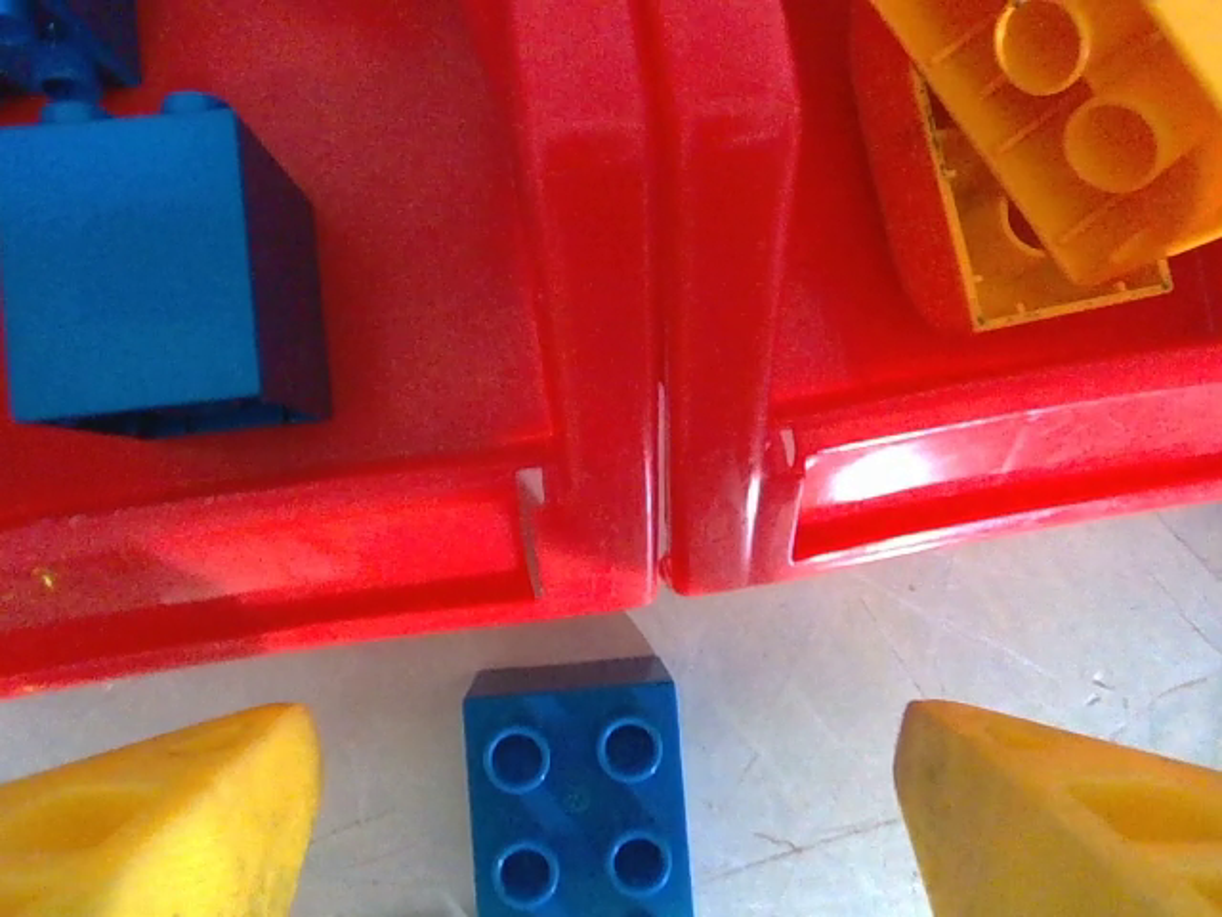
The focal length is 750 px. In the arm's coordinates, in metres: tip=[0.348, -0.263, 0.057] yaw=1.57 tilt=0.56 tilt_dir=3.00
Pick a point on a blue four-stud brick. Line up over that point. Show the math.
Blue four-stud brick: pixel (573, 784)
Where the gripper would land: (595, 713)
Error right in the picture ≈ -0.003 m
Error up in the picture ≈ -0.010 m
Picture right, in the arm's axes = (cos(yaw), sin(yaw)) = (cos(1.57), sin(1.57)) = (0.001, 1.000)
Picture up, in the arm's axes = (-sin(yaw), cos(yaw)) = (-1.000, 0.001)
Move = error right · picture right + error up · picture up = -0.003 · (0.001, 1.000) + (-0.010) · (-1.000, 0.001) = (0.010, -0.003) m
New position = tip + move = (0.348, -0.263) + (0.010, -0.003) = (0.358, -0.266) m
Length of the move = √(0.010² + (-0.003)²) = 0.010 m
Lined up before moving (within 0.02 m)? 0.010 < 0.02, so yes
